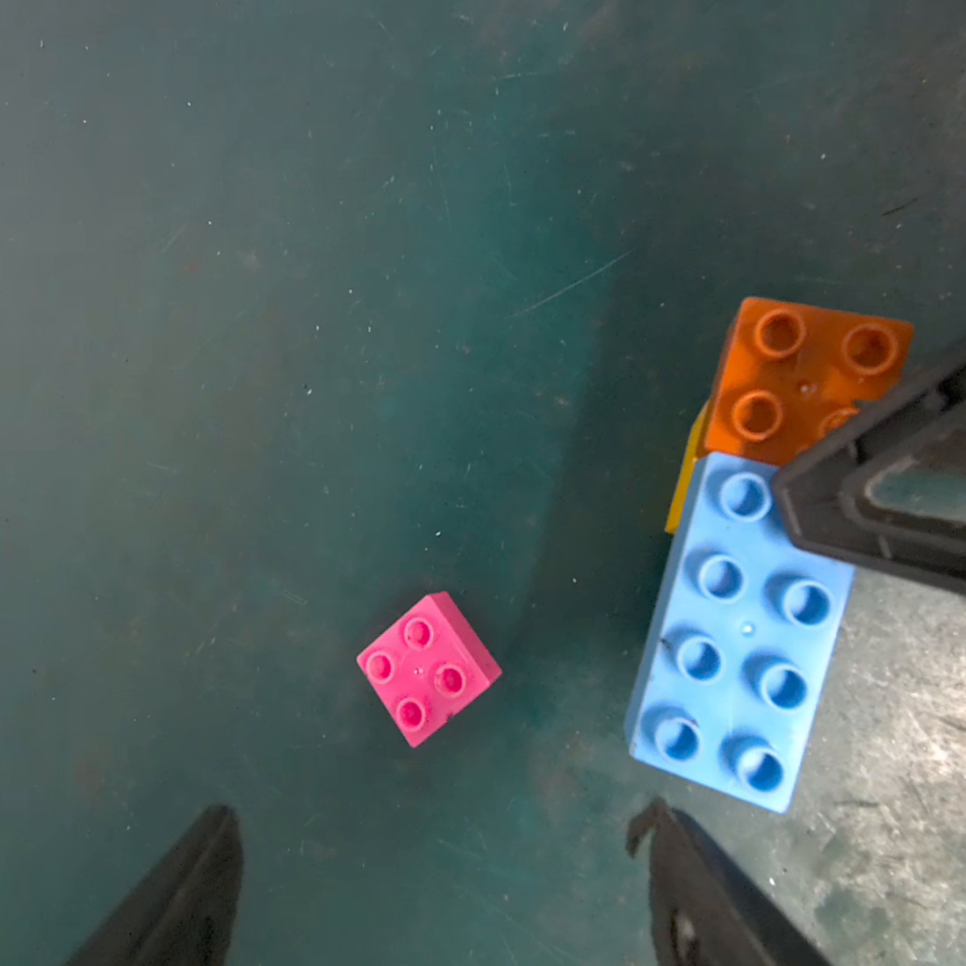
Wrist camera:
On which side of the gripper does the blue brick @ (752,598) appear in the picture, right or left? right
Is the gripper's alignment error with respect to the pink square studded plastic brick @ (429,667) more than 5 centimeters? no
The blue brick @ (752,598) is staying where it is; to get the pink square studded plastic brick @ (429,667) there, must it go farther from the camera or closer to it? closer
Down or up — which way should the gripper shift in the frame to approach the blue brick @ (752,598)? up
